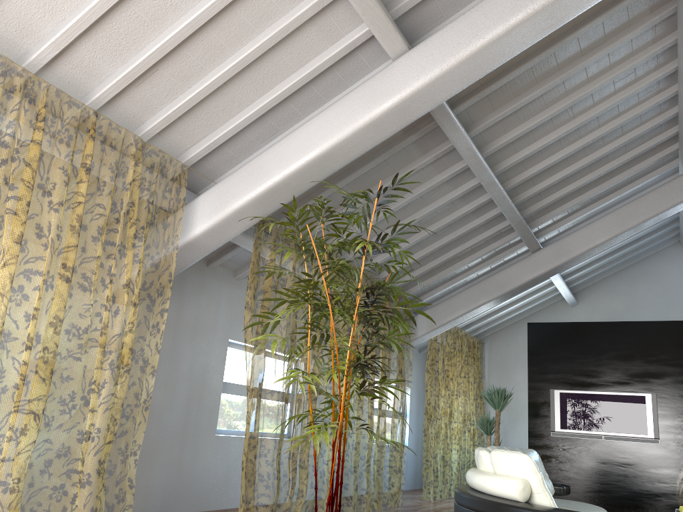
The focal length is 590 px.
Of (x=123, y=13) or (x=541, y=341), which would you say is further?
(x=541, y=341)

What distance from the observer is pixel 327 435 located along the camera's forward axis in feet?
11.2

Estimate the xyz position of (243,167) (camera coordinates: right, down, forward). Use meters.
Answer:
(-0.71, -0.64, 4.28)

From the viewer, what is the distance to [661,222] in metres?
8.70

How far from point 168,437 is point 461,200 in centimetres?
374

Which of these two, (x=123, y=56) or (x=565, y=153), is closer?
(x=123, y=56)

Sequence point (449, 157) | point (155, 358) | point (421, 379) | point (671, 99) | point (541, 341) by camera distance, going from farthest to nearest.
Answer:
1. point (421, 379)
2. point (541, 341)
3. point (155, 358)
4. point (671, 99)
5. point (449, 157)

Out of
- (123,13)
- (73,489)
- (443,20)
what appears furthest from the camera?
(73,489)

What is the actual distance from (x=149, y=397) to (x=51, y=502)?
1.79 metres

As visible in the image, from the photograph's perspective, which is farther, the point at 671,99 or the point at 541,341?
the point at 541,341

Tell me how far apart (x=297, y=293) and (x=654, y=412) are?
6260 mm

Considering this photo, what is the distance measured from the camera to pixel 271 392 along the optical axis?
28.8ft

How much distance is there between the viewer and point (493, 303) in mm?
7718

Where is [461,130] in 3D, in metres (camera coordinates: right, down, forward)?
(0.98, -1.03, 4.83)

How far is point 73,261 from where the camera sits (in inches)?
575

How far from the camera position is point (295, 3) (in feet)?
11.9

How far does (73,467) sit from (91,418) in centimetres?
477

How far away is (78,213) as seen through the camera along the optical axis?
15.2m

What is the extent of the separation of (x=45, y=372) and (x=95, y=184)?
19.8 feet

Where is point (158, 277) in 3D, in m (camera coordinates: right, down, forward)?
(-2.73, 0.31, 8.81)

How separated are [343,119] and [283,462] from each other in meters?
6.19

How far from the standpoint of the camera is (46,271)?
8680 mm

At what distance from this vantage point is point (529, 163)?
20.2 ft
